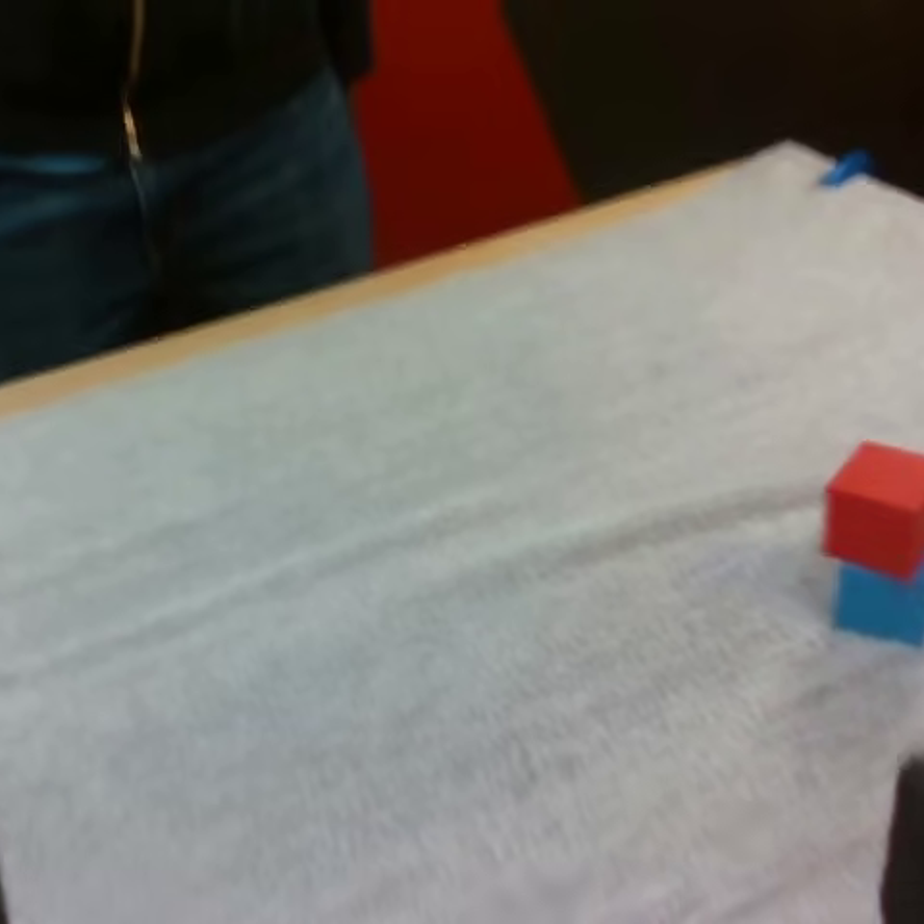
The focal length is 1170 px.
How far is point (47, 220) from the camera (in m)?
0.816
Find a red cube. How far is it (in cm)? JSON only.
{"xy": [888, 495], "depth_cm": 49.4}
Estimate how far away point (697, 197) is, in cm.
93.5
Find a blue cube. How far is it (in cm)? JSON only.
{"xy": [874, 605], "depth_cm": 51.4}
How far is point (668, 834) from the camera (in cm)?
45.2
